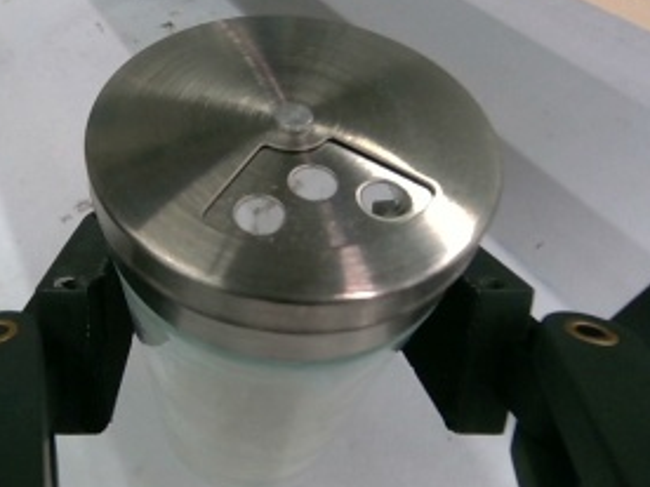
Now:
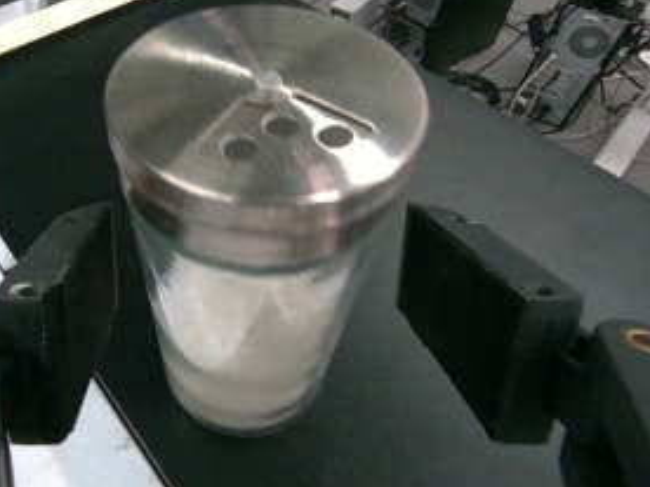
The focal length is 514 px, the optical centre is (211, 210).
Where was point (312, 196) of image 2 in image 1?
moved
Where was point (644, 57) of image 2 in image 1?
out of view
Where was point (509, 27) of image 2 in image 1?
hidden
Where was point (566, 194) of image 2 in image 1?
out of view
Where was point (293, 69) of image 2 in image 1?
moved
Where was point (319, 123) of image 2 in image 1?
moved
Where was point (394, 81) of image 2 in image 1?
moved
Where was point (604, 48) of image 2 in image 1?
out of view
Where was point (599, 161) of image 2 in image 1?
out of view
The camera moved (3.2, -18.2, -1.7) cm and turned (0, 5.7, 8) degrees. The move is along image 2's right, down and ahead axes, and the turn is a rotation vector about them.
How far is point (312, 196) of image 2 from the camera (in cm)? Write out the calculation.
Same point in image 1: it moved, so can't triangulate
Depth by eye ≈ 6.5 cm
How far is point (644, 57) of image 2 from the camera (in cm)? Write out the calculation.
Same point in image 1: out of view, so can't triangulate
Depth by eye ≈ 161.7 cm
